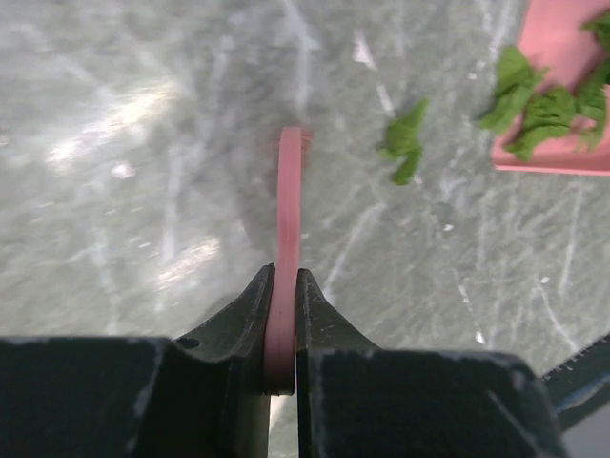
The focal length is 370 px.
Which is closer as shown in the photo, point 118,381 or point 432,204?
point 118,381

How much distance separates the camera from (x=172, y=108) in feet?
0.770

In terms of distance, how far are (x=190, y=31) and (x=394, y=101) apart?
0.473ft

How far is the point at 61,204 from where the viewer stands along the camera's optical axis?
238 millimetres

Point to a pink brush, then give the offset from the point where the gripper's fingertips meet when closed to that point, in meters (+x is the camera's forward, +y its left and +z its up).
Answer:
(289, 200), offset (0.016, 0.000, 0.031)

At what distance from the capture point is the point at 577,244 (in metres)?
0.371

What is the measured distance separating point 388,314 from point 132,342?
326 mm

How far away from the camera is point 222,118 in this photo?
24.5cm

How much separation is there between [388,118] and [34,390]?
0.274m

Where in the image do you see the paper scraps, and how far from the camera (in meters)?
[404, 142], 0.282 meters

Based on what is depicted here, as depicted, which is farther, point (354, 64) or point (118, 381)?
point (354, 64)

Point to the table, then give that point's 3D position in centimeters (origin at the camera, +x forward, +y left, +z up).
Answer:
[143,191], at (24.8, 10.7, 2.7)

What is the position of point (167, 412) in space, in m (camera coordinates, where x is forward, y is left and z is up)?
(0.032, 0.012, -0.016)

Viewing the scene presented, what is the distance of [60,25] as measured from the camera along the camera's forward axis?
20.5cm

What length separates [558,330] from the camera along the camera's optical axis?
411 millimetres

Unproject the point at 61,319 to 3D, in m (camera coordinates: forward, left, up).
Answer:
(0.265, 0.174, -0.063)

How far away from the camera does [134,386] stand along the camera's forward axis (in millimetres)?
32

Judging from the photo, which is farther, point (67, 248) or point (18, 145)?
point (67, 248)

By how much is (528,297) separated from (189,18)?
39.0 centimetres

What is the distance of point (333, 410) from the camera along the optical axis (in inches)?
1.22
